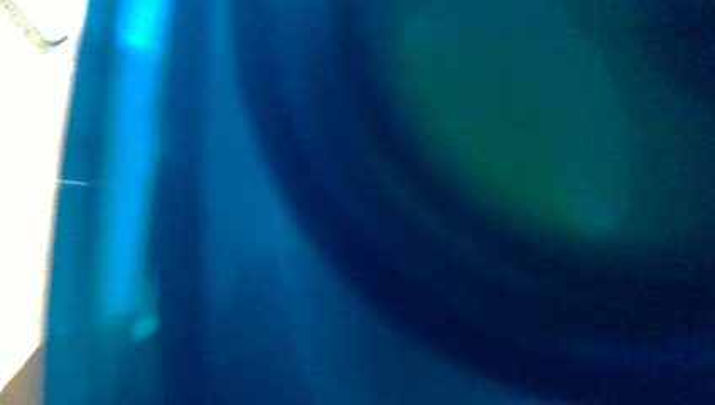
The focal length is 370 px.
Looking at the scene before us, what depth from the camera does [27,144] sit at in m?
0.209

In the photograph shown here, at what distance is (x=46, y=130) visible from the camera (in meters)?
0.211

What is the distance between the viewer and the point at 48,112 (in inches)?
8.45

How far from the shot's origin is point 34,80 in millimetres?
221

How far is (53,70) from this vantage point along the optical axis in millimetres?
223

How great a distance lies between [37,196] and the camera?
19.9 centimetres
